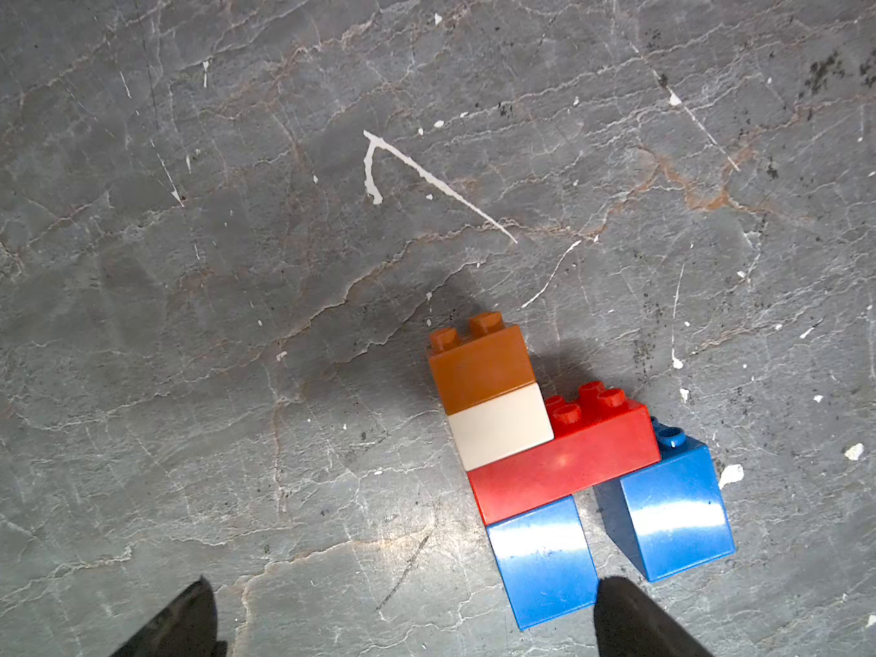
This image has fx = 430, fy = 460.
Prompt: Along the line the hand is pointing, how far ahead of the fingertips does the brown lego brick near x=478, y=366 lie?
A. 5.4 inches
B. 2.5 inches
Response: B.

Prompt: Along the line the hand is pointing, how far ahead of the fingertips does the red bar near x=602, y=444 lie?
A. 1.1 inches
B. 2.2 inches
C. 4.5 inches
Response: B.

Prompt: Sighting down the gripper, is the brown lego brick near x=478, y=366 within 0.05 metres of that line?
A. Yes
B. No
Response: A.

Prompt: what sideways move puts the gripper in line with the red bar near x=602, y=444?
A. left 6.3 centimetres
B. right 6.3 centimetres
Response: B.

